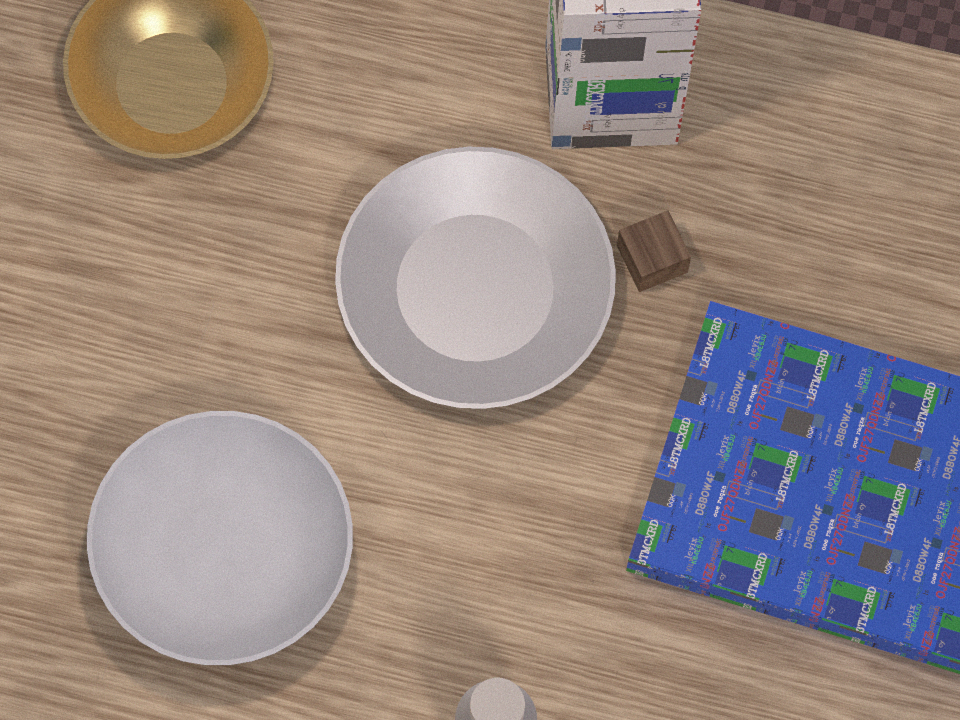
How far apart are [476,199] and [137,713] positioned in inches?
14.67

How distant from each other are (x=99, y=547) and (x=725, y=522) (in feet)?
1.191

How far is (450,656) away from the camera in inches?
83.77

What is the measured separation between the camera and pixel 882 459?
7.046 feet

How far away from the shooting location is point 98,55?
2.236m

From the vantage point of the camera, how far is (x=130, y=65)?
88.38 inches

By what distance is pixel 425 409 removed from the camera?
217.8 centimetres

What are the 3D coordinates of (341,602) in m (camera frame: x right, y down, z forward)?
(-0.081, 0.141, 2.137)

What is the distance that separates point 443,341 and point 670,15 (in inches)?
10.13

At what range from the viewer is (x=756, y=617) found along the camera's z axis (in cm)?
213.9

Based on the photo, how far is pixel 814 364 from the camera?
7.108 feet

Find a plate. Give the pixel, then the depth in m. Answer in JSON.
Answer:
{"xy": [475, 277], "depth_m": 2.202}

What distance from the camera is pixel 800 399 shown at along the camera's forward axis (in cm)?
215.9

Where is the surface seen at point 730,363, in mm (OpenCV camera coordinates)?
(148, 2, 2166)

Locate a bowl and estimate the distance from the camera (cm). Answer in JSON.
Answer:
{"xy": [168, 72], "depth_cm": 224.4}

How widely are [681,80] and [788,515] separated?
10.30 inches
